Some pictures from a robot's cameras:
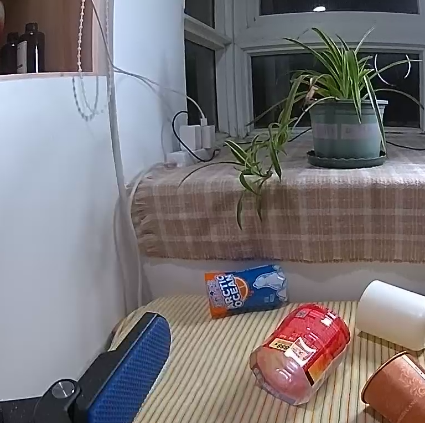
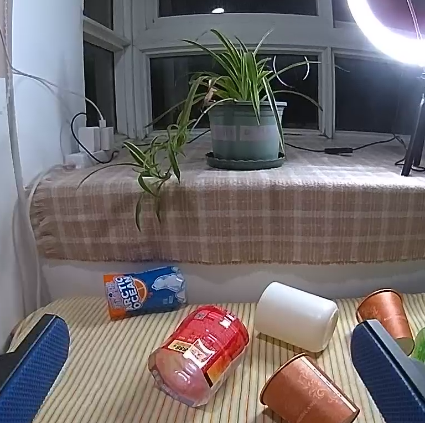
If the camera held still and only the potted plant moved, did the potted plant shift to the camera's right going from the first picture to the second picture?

no

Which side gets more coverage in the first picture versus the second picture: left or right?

left

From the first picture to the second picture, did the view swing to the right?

yes

